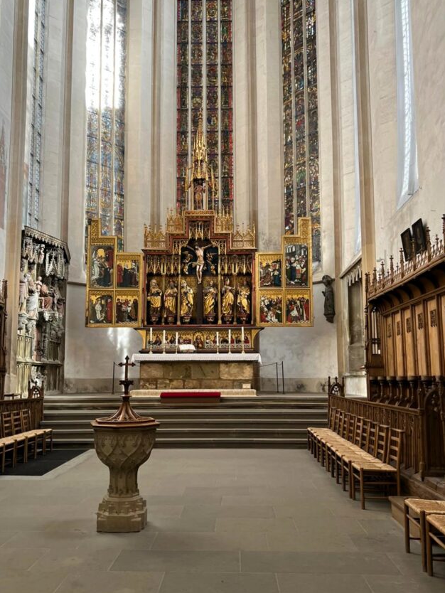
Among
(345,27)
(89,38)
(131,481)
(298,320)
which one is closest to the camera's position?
(131,481)

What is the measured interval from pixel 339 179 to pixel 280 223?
3.61 m

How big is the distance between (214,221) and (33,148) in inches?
318

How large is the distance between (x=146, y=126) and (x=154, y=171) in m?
2.02

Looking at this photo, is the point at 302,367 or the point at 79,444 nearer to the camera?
the point at 79,444

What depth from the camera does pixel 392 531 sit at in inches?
213

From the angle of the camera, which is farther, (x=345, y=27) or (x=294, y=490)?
(x=345, y=27)

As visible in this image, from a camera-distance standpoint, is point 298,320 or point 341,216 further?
point 341,216

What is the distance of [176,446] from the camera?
11.6m

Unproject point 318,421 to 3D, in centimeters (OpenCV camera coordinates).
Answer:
(217, 282, 1269)

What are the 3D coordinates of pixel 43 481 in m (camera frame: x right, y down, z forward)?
(-2.53, 2.61, 7.80)

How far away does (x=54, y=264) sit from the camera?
1909 cm

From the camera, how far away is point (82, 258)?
2223 centimetres

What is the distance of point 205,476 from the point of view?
8.20 meters

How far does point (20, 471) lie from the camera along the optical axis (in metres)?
8.64

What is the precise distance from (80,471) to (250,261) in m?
10.4

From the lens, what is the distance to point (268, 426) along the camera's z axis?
1237cm

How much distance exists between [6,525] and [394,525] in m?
3.87

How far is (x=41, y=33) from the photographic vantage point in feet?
70.2

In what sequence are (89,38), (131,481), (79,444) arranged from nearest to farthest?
(131,481)
(79,444)
(89,38)

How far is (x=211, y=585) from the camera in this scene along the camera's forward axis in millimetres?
3924

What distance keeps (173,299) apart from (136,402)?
444 cm

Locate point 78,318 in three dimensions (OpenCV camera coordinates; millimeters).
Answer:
(-5622, 875, 21674)
